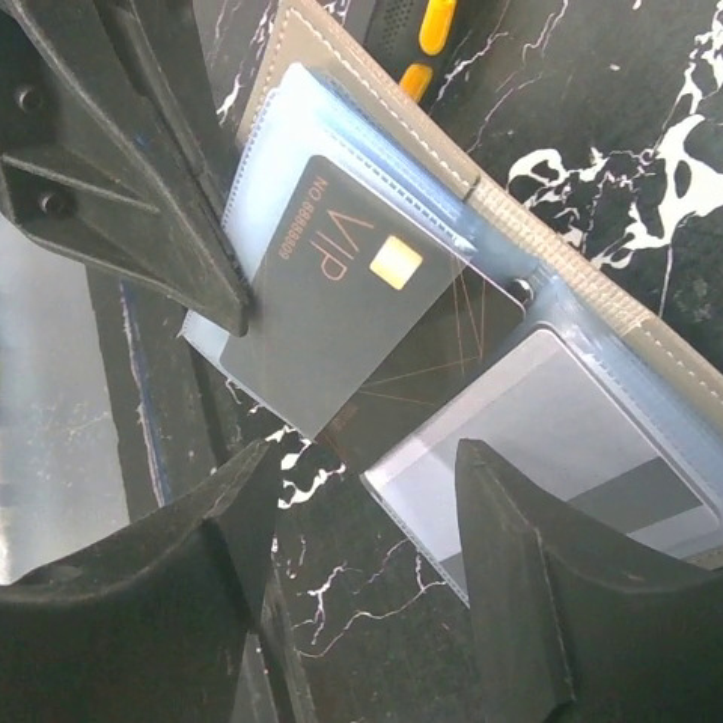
The gap from the gripper tips to the card holder at pixel (309, 41) is around 90mm.
For the fingertips to be even with the black card at pixel (357, 271), the arm must advance 27mm.
The dark VIP card at pixel (473, 317) is located 40mm from the end effector's fingertips.
